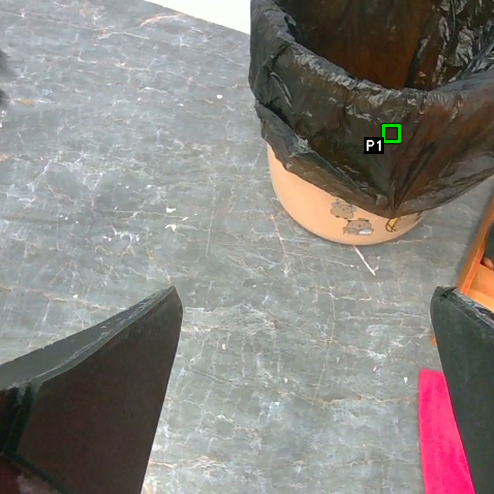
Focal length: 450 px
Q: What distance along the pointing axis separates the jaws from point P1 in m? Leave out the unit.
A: 0.189
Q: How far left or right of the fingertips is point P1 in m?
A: 0.061 to the right
